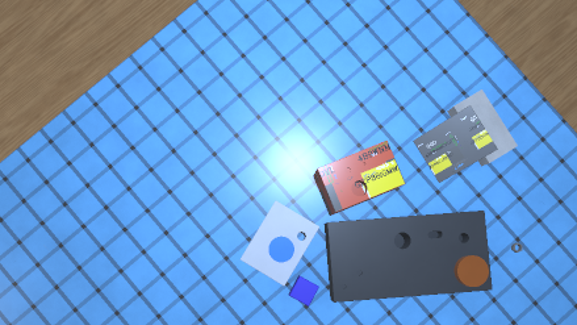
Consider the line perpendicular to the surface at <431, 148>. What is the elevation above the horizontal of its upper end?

66 degrees.

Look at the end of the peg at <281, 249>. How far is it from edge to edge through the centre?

3.5 centimetres.

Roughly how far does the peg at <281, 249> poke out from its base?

0.9 centimetres.

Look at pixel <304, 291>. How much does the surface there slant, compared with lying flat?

0 degrees.

